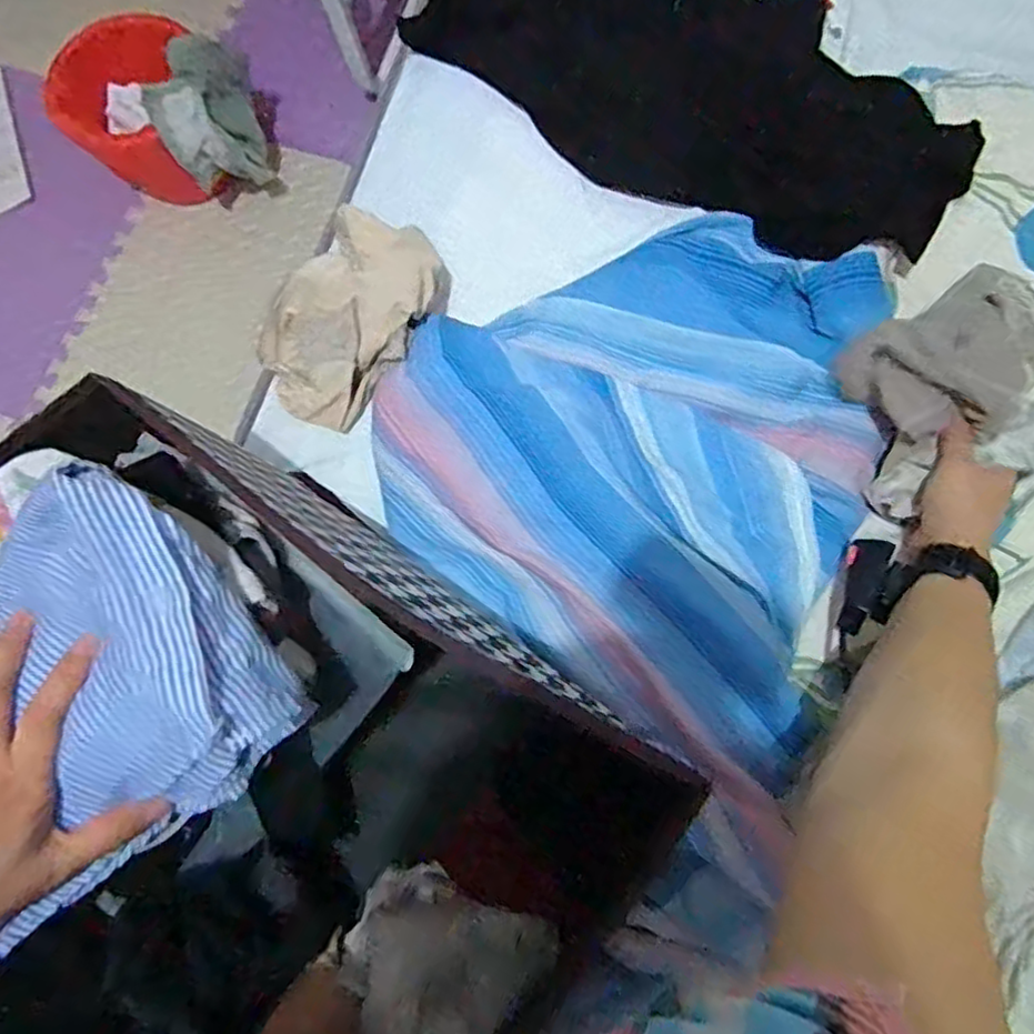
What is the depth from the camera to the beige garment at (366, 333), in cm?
56.4
